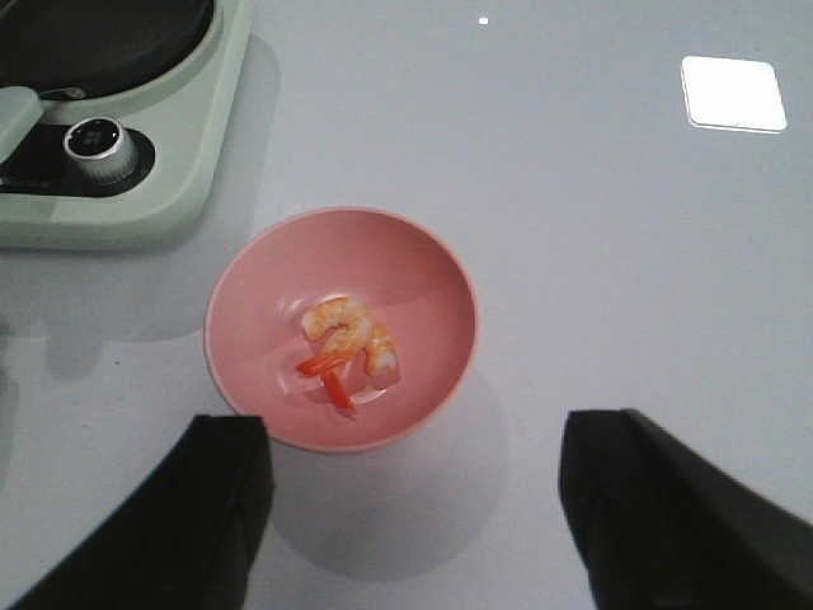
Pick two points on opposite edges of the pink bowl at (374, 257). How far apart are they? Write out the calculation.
True span ≈ 13.2 cm
Opposite edges: (205, 329), (477, 329)
Span in pixels = 477 - 205 = 272 px
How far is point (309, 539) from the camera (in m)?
0.314
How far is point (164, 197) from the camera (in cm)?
34.5
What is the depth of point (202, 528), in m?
0.083
